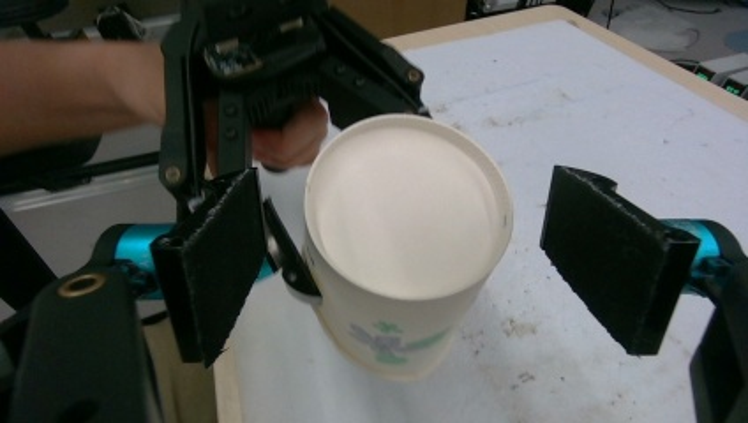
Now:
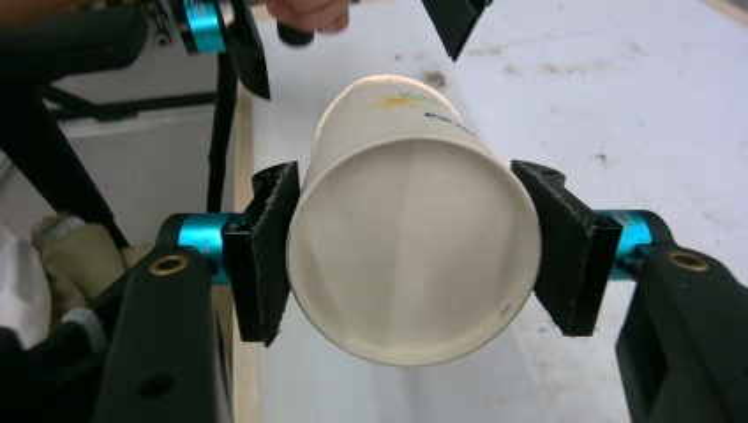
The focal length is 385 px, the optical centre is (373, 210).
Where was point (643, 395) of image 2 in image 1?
on the gripper
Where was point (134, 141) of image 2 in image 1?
[90, 208]
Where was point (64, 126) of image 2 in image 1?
[10, 200]
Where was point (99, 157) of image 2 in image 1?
[52, 228]
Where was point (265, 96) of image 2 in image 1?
moved
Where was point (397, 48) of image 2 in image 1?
hidden
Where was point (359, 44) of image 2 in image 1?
hidden
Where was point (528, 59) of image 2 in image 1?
[471, 114]
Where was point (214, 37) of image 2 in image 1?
moved
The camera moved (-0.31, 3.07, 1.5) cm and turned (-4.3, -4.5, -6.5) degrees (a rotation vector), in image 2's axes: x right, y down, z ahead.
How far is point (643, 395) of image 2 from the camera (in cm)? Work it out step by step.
In image 1: it moves with the camera, so can't triangulate
Depth by eye ≈ 6.7 cm
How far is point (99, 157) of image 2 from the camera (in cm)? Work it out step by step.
In image 1: (52, 228)
Lens distortion: small
Without the rotation = (52, 228) rotated by (4.3, 4.5, 6.5) degrees = (101, 166)
Parallax in y = 166 − 157 = 9 px, too small to triangulate
Depth by eye ≈ 126.0 cm
